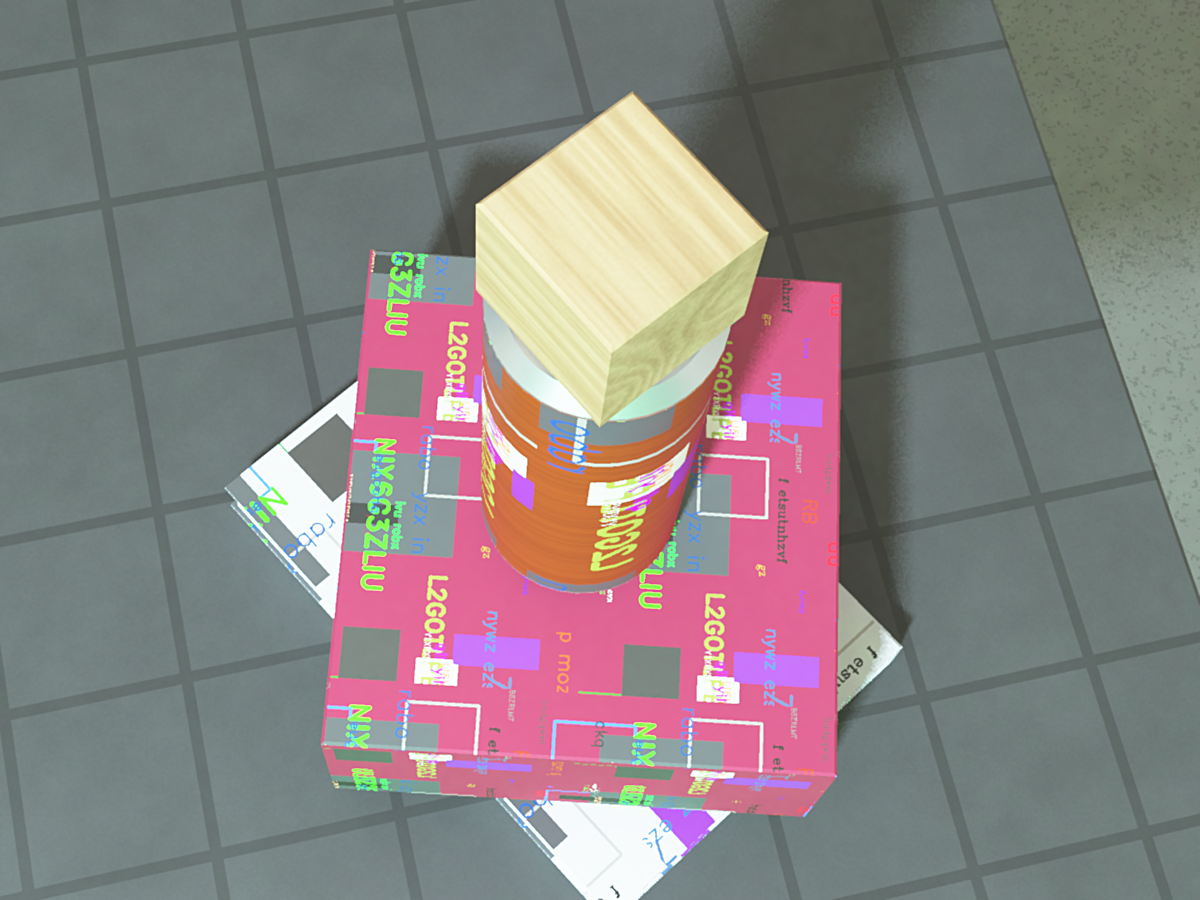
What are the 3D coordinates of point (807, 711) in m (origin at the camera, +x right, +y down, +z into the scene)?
(0.055, 0.069, 0.541)

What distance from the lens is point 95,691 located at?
1.993 ft

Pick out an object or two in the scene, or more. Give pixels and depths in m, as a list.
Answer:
- cube (616,257): 0.392 m

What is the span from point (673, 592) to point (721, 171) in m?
0.18

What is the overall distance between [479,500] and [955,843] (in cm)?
17.9

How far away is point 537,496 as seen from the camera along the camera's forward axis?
1.584 ft

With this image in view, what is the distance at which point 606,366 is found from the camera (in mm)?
393

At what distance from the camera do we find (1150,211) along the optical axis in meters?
1.75

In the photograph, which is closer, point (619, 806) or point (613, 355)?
point (613, 355)

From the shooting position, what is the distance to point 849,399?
65.5 cm

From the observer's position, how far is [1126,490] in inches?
25.55

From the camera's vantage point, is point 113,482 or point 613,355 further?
point 113,482

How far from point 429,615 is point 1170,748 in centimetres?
23.5

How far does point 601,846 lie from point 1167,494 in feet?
3.85

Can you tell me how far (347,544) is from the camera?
55.0 centimetres

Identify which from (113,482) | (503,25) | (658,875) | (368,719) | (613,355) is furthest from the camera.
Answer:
(503,25)

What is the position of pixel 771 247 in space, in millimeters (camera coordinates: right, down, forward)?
(56, -66, 672)

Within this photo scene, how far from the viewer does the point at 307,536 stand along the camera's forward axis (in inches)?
24.06
